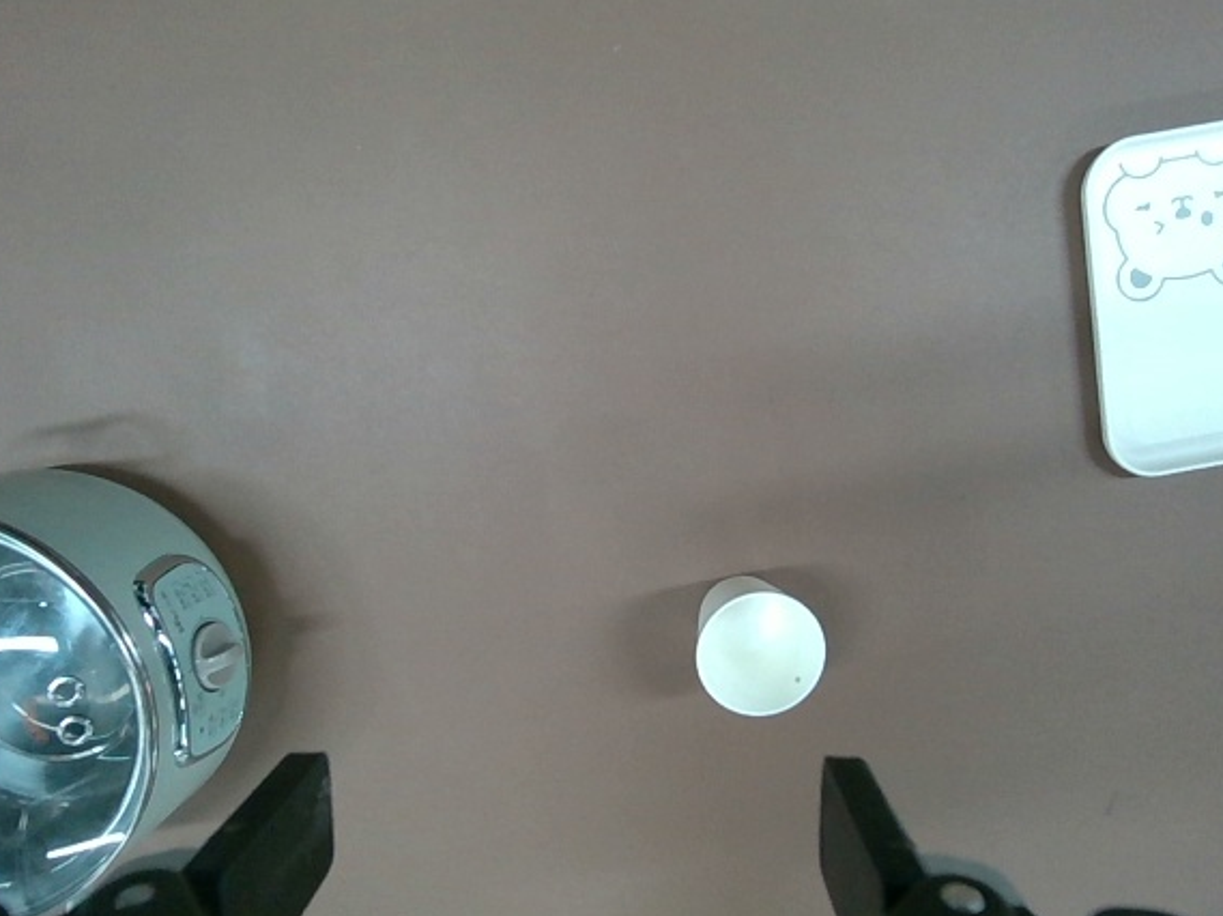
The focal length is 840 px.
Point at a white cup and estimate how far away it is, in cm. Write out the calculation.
Pixel: (761, 643)
Edge pixels: (697, 646), (824, 646)
Size in pixels = 824 - 697 = 127 px
True size ≈ 7.6 cm
Distance = focal length × true size / size in pixels = 840 × 7.6 / 127 = 50.3 cm
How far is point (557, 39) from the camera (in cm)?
52.6
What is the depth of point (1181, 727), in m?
0.60
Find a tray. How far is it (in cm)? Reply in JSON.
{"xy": [1196, 209], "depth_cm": 54.1}
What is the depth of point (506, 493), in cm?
56.7
